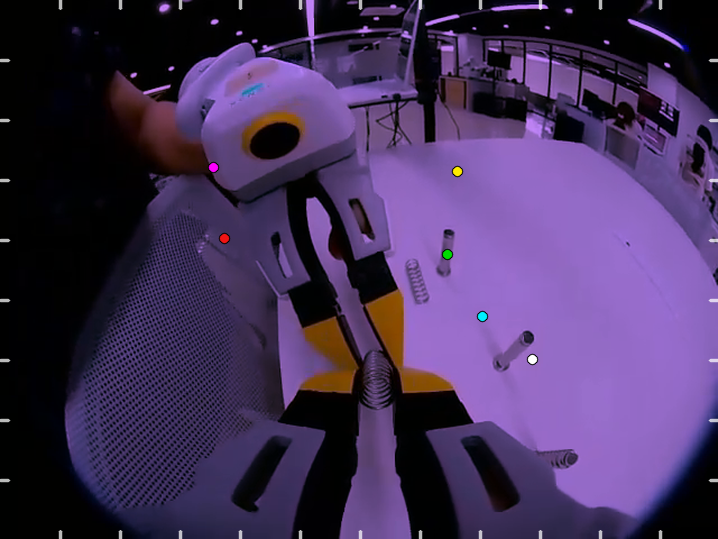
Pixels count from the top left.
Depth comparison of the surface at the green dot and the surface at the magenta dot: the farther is the surface at the green dot.
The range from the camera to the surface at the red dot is 25.7 cm.
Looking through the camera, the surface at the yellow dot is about 43.2 cm away.
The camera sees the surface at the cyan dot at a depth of 21.7 cm.
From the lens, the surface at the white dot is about 17.5 cm away.
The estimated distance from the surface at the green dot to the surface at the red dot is 26.2 cm.
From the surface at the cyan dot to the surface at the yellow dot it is 32.9 cm.
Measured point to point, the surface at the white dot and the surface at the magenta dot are 27.8 cm apart.
